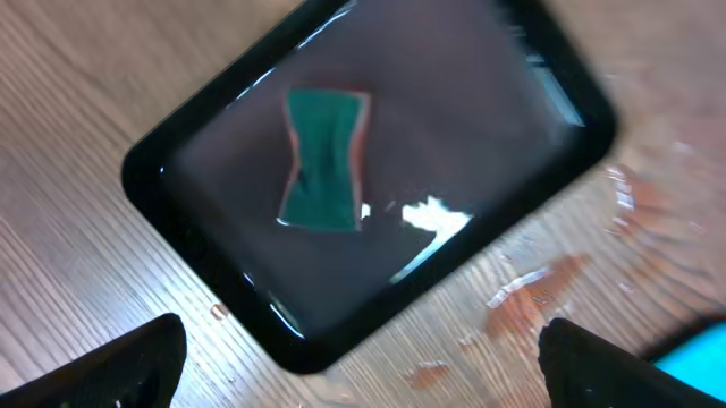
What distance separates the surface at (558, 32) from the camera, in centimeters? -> 21.8
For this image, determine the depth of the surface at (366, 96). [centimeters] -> 25.3
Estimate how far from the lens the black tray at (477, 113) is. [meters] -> 0.256
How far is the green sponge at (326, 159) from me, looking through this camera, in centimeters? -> 23.2
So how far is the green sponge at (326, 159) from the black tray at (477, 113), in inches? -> 4.4
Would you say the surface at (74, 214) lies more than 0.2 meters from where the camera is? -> Yep
